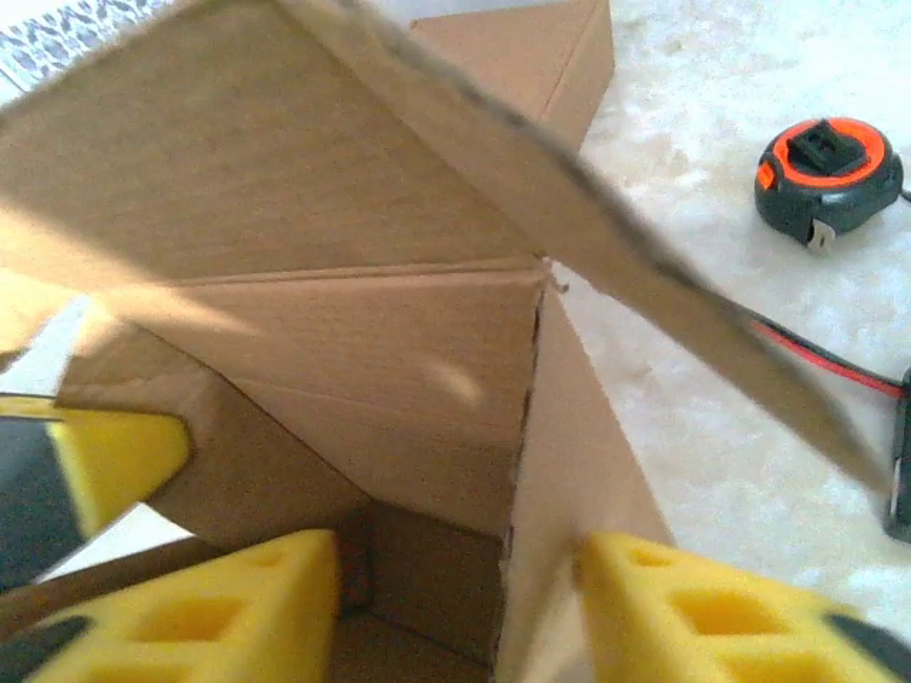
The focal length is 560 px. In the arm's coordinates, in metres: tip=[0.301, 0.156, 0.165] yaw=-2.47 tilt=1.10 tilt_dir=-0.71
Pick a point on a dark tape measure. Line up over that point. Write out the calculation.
Dark tape measure: at (830, 171)
Where the gripper would land: (597, 660)
Error right in the image ~ 0.139 m
Error up in the image ~ 0.185 m
Image right, in the arm's axes = (cos(yaw), sin(yaw)) = (cos(-2.47), sin(-2.47)) = (-0.783, -0.622)
Image up, in the arm's axes = (-sin(yaw), cos(yaw)) = (0.622, -0.783)
Move = error right * image right + error up * image up = 0.139 * (-0.783, -0.622) + 0.185 * (0.622, -0.783) = (0.006, -0.231) m
Target = tip + move = (0.301, 0.156) + (0.006, -0.231) = (0.307, -0.075) m
Length of the move = sqrt(0.006**2 + (-0.231)**2) = 0.231 m
Lined up already (within 0.02 m)? 0.231 >= 0.02, so no
